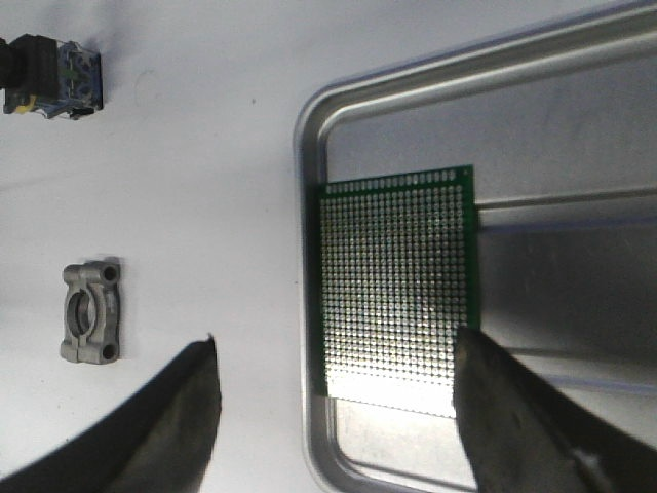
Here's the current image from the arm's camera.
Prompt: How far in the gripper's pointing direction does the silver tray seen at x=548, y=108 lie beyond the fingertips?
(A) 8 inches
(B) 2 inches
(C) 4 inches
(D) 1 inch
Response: B

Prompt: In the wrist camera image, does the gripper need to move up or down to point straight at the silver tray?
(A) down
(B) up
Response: B

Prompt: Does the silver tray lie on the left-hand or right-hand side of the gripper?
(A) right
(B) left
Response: A

